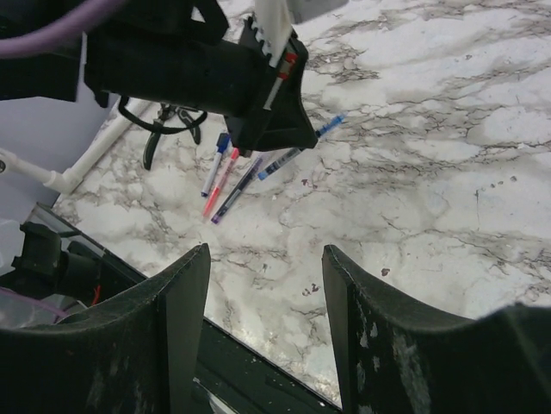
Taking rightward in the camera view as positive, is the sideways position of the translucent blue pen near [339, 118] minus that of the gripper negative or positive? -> positive
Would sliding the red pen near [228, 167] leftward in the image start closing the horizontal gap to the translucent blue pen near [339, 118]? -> no
